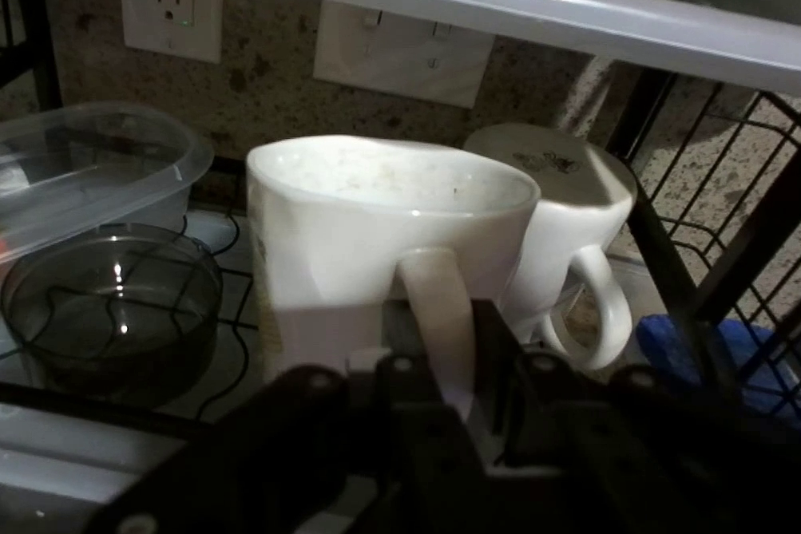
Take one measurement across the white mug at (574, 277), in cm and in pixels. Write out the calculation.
Actual span: about 14.6 cm
Edge pixels: (541, 128), (595, 369)
Apparent span = sqrt((595 - 541)^2 + (369 - 128)^2) = 247 px
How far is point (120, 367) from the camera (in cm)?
26.4
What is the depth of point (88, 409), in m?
0.256
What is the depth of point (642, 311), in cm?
38.9
